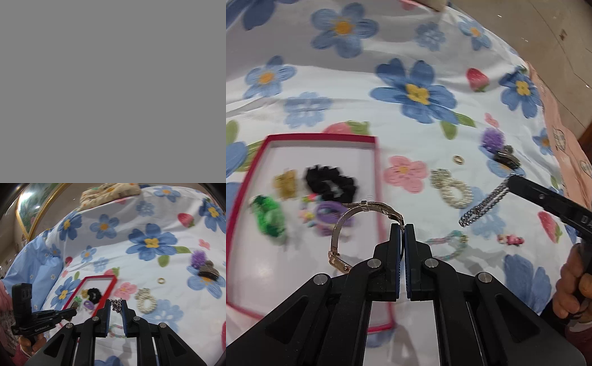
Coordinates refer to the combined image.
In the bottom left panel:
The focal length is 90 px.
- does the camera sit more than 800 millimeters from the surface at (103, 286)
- No.
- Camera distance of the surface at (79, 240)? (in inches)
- 21.5 inches.
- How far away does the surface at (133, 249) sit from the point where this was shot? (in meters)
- 0.439 meters.
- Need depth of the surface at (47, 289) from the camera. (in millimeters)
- 568 millimeters.
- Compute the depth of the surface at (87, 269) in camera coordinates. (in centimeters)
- 54.2 centimeters.
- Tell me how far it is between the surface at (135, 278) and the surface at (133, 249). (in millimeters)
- 205 millimeters.
